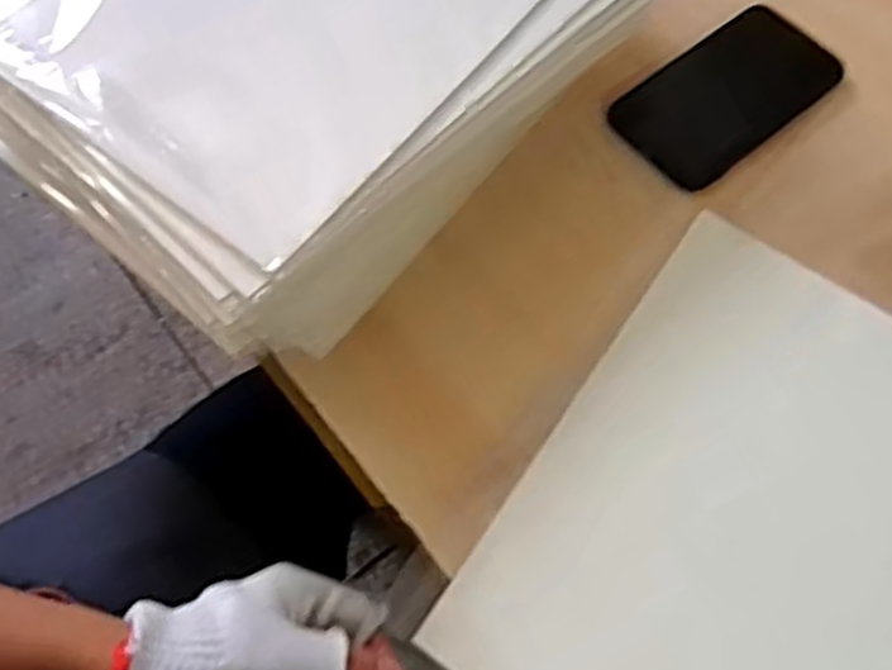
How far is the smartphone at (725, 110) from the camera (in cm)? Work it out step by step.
Edge pixels: (645, 161), (808, 34)
Real span across the view ~ 12.9 cm
Apparent span = sqrt((808 - 645)**2 + (161 - 34)**2) = 207 px
Focal length ~ 940 px
Depth = focal length * real span / apparent span = 940 * 12.9 / 207 = 58.6 cm
